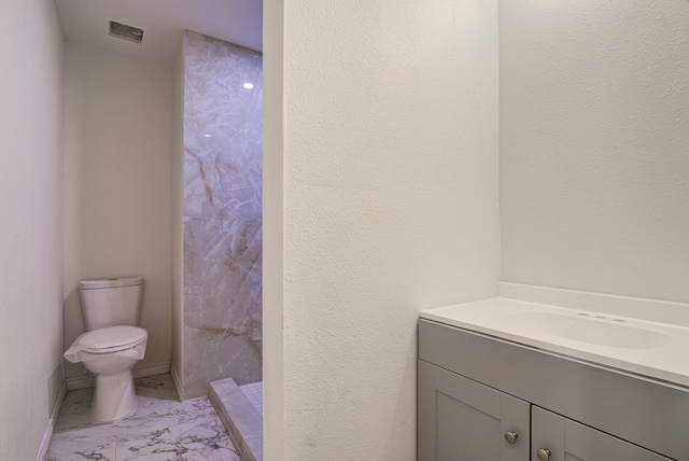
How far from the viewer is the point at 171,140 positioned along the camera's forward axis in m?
2.85

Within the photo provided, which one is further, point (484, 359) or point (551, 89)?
point (551, 89)

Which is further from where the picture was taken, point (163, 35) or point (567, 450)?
point (163, 35)

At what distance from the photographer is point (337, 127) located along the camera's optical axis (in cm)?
101

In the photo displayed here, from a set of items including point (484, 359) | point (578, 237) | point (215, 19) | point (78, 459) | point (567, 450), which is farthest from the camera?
point (215, 19)

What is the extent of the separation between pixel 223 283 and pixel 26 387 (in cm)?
115

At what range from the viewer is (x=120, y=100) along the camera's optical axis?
265cm

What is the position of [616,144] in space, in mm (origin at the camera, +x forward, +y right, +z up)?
(1200, 973, 306)

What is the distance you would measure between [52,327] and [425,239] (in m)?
2.27

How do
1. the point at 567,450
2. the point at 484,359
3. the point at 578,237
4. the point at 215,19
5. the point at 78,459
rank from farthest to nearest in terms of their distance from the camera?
1. the point at 215,19
2. the point at 78,459
3. the point at 578,237
4. the point at 484,359
5. the point at 567,450

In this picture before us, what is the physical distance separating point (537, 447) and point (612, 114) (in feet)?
3.72

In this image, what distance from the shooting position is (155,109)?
279 cm

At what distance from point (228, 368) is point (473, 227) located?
6.57ft

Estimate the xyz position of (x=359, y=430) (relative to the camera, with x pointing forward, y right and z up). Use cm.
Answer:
(106, 5, -63)

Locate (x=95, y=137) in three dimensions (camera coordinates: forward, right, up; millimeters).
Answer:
(2570, -1910, 714)

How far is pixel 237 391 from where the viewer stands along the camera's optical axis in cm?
225

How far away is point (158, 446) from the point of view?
1.82 m

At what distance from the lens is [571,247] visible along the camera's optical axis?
52.2 inches

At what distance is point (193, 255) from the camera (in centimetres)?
232

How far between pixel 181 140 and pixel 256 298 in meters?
1.27

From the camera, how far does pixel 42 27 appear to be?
176 cm

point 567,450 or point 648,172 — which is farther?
point 648,172

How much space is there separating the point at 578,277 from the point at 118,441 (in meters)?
2.45
